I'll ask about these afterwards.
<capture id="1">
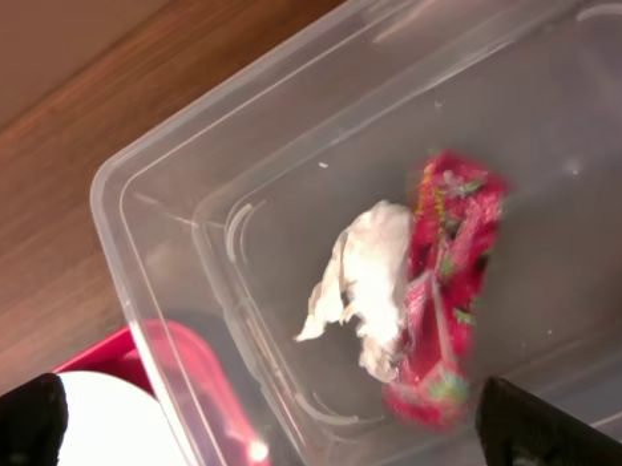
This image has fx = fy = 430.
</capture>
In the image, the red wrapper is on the right.
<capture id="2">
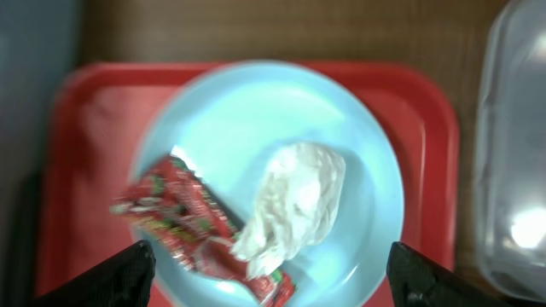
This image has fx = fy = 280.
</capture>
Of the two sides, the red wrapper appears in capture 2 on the left.
